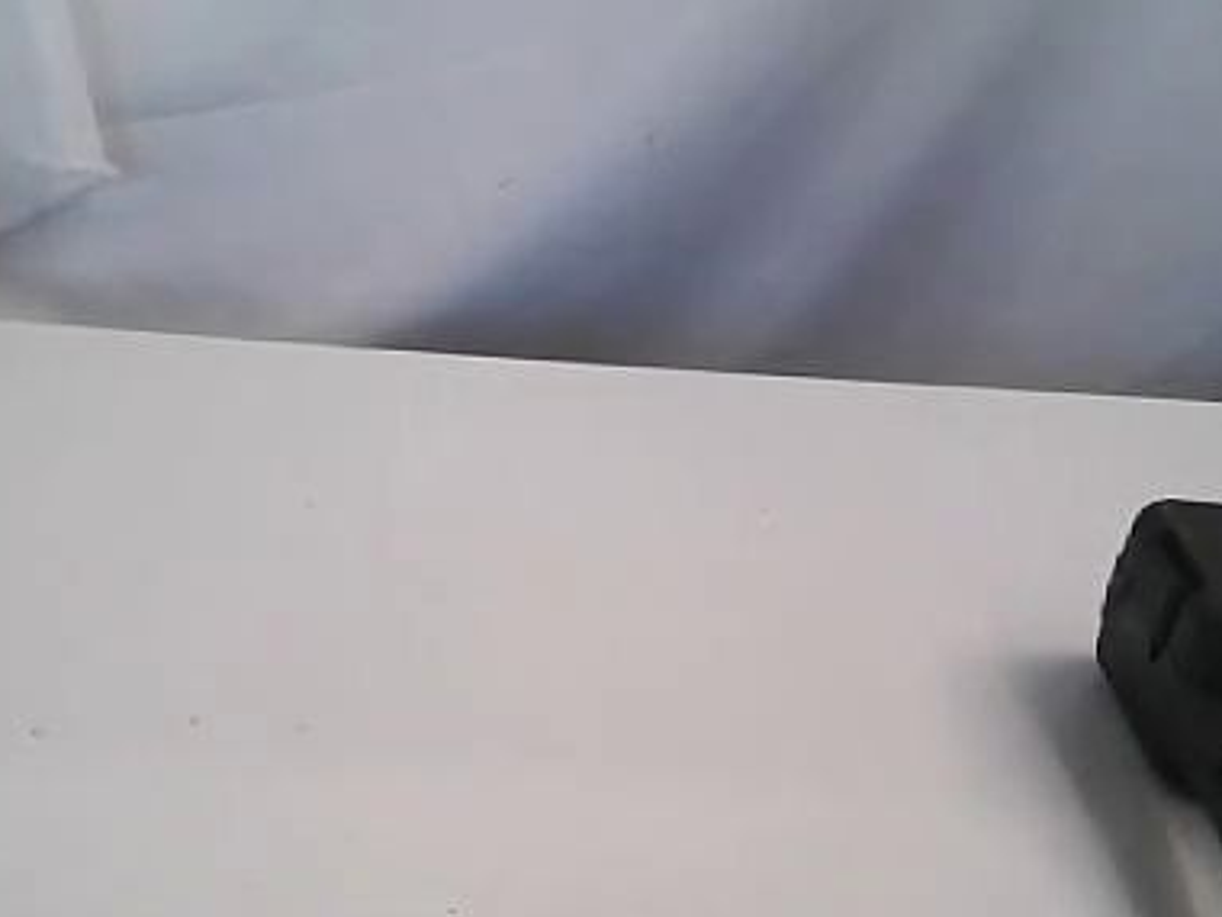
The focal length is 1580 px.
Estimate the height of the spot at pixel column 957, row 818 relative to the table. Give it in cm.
0.0
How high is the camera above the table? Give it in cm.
26.4
